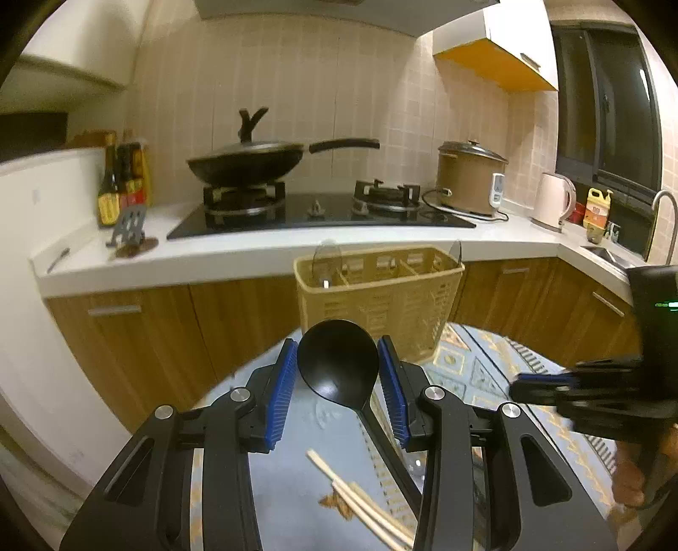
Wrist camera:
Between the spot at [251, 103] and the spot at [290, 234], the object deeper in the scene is the spot at [251, 103].
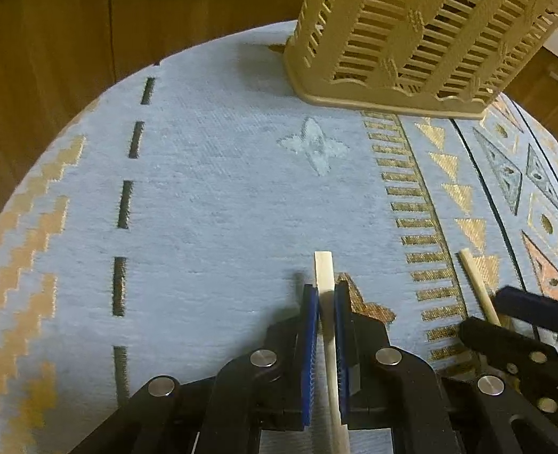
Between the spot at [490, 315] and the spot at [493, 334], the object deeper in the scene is the spot at [490, 315].
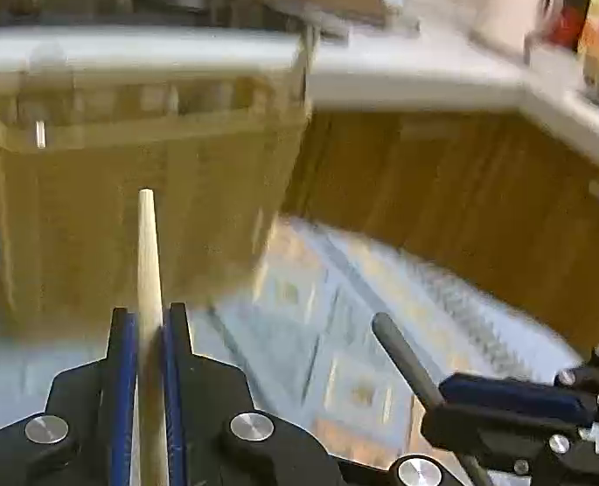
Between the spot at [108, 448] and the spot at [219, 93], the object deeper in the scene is the spot at [219, 93].
